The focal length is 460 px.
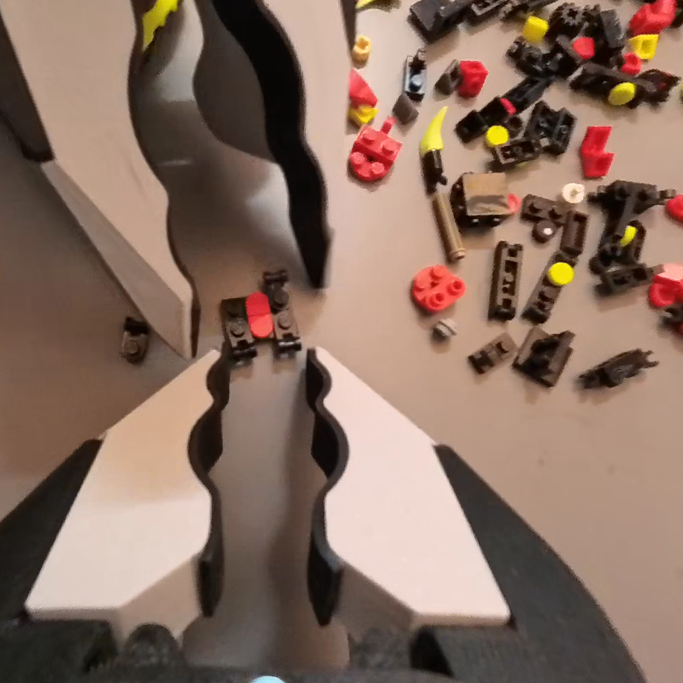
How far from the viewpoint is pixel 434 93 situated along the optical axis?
0.199 meters

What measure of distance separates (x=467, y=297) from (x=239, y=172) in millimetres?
95

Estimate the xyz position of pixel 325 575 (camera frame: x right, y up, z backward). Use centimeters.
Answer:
(-0.3, -3.8, -6.9)

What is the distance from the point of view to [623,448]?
17.9 centimetres

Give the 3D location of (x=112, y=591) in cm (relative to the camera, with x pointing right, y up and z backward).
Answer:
(-3.3, -3.6, -5.7)

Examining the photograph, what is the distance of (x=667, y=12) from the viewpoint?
0.221 metres

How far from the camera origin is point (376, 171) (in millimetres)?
178

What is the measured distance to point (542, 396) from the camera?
0.177 metres

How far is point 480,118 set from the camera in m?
0.192

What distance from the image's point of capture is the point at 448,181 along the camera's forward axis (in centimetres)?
19.0

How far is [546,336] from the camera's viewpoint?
179 millimetres

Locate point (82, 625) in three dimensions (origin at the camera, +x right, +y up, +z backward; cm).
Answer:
(-3.5, -3.8, -5.2)

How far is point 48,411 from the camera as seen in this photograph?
0.135 metres
